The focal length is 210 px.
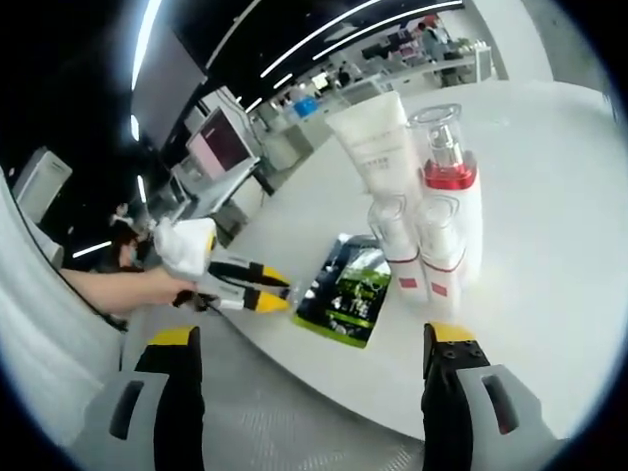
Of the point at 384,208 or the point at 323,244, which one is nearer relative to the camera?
the point at 384,208

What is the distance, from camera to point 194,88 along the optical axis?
42.7 centimetres

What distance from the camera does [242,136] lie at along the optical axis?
0.628 metres

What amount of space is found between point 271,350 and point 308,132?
10.007ft

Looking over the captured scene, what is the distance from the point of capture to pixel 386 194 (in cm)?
15.9

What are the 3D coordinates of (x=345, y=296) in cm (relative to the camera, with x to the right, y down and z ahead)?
(3.9, 7.6, 25.4)

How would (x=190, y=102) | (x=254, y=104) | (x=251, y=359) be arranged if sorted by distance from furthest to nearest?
(x=254, y=104), (x=190, y=102), (x=251, y=359)

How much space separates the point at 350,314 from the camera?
9.13 inches

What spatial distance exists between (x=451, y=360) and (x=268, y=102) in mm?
5289

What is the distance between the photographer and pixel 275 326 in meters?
0.284

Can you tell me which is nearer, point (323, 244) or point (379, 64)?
point (323, 244)

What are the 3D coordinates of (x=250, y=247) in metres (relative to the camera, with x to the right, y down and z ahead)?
(-0.163, 0.031, 0.528)

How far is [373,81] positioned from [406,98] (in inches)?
35.13

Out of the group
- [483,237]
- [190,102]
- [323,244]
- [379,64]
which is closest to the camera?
[483,237]

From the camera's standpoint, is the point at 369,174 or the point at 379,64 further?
the point at 379,64

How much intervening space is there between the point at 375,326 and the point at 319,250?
17.9 cm

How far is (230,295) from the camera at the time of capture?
262 millimetres

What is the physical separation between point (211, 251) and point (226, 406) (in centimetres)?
22.8

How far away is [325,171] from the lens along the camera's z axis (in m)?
0.627

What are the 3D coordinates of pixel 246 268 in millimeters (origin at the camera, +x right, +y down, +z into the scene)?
(-102, 50, 306)

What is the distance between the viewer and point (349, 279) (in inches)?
10.64

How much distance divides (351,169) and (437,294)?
44.3 cm

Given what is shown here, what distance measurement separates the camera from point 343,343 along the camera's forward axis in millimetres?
210
